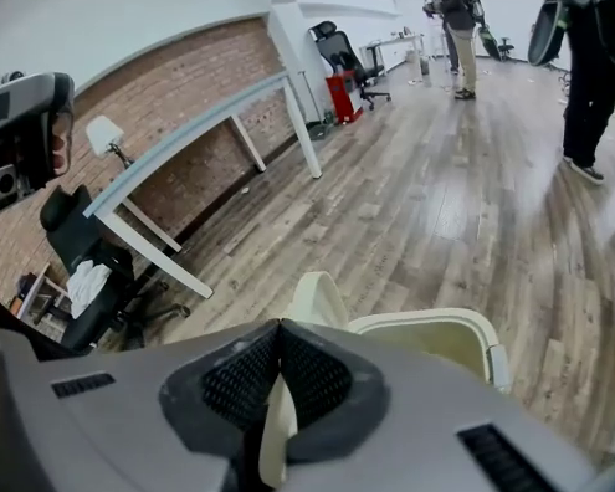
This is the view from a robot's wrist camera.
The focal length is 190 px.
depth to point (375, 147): 137.6 centimeters
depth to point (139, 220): 107.5 centimeters
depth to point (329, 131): 186.7 centimeters
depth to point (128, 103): 72.8 centimeters
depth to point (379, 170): 118.3 centimeters
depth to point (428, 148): 116.1 centimeters
